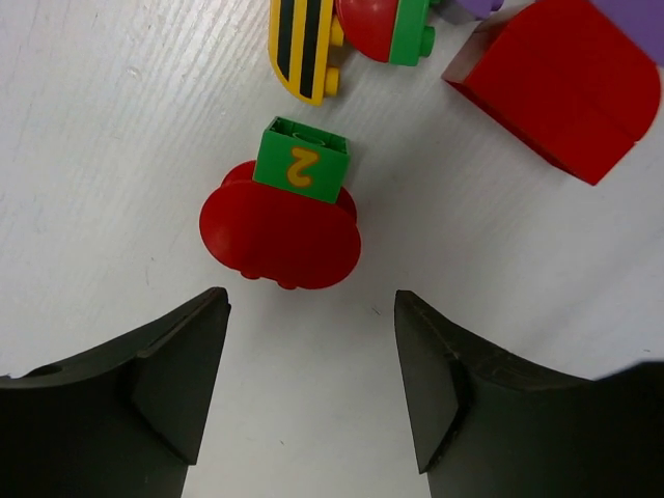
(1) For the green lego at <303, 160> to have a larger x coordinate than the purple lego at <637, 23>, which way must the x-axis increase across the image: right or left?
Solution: left
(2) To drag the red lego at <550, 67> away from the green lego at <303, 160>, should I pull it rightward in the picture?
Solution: yes
